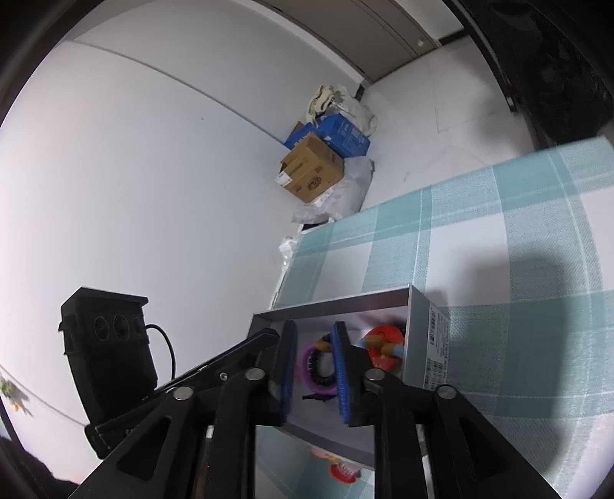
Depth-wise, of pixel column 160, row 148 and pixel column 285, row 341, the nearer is pixel column 285, row 341.
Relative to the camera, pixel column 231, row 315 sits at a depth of 39.2 inches.
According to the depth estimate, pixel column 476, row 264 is 5.7 inches from the camera.
